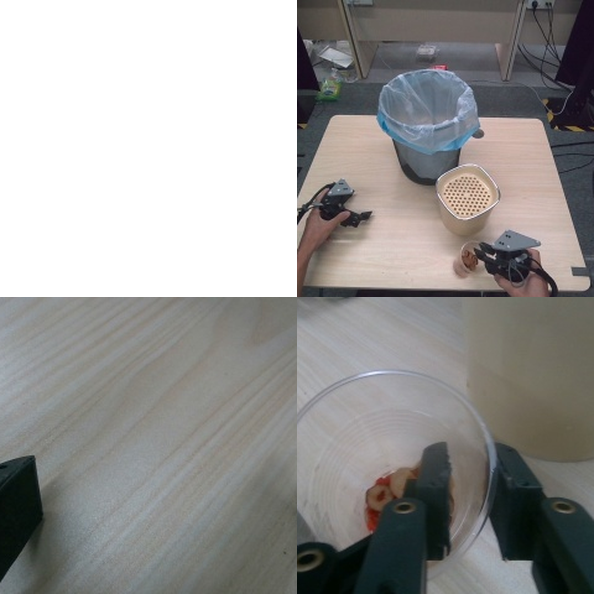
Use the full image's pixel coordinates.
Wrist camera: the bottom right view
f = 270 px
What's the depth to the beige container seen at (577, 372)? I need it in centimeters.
12.5cm

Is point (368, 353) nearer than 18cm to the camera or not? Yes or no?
no

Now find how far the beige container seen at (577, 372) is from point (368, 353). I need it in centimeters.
20.2cm

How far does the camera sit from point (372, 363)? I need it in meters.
0.255m

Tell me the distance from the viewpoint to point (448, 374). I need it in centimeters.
24.1cm

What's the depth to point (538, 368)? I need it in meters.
0.131m

